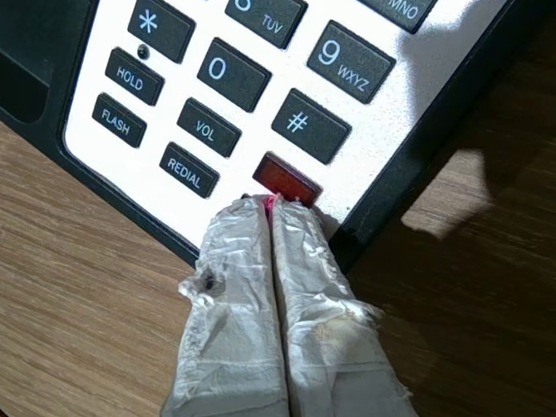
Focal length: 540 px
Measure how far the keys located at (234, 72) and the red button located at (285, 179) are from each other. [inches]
1.0 in

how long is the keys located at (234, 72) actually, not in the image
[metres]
0.014 m

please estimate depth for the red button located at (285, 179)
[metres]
0.116 m

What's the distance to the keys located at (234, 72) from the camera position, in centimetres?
11.1 cm

